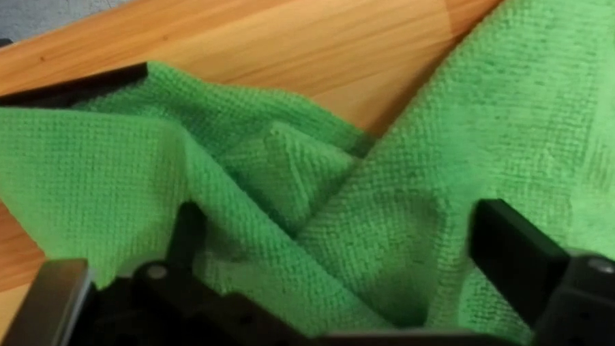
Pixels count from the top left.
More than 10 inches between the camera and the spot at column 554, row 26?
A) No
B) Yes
A) No
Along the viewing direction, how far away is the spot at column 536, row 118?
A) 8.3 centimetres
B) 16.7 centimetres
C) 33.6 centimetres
B) 16.7 centimetres
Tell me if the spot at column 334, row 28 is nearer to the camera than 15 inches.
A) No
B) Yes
B) Yes
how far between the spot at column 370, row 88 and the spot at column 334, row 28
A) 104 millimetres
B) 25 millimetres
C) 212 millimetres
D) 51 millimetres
B) 25 millimetres
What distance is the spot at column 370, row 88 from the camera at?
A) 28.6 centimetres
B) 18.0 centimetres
B) 18.0 centimetres
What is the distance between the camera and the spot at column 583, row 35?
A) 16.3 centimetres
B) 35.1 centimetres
A) 16.3 centimetres
